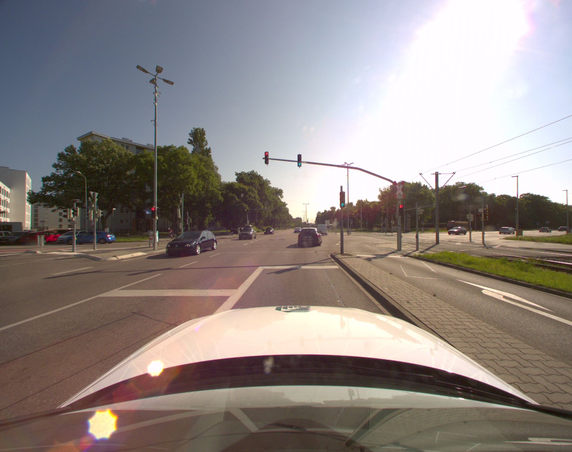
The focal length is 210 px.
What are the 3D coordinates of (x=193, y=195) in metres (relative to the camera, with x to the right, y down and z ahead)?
(-19.29, -5.68, 42.60)

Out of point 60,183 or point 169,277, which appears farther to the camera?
point 60,183

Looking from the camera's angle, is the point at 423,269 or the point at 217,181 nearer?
the point at 423,269

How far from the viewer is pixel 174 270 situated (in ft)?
26.1

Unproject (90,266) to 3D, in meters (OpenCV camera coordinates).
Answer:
(-8.41, 1.75, 9.03)

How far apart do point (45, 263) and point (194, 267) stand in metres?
8.47

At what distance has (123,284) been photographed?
19.8ft

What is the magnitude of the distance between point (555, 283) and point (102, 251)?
73.3ft

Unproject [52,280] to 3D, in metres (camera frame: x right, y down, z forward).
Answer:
(-7.42, 1.71, 6.69)

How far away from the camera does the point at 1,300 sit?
190 inches

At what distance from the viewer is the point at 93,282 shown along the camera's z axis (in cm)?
635

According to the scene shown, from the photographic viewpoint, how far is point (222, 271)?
741 cm

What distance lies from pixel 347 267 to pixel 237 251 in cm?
827

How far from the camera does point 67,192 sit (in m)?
33.2

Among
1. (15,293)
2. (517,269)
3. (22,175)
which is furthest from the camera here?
(22,175)

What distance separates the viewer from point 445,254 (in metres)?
10.5

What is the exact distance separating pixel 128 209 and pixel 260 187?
29.6m

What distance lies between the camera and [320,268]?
773 cm

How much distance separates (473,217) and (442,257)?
22786 mm

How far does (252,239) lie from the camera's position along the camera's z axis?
26988 millimetres

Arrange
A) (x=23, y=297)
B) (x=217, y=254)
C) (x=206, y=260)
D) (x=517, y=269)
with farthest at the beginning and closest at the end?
(x=217, y=254)
(x=206, y=260)
(x=517, y=269)
(x=23, y=297)

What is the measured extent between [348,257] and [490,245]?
1796cm

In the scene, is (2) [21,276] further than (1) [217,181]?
No
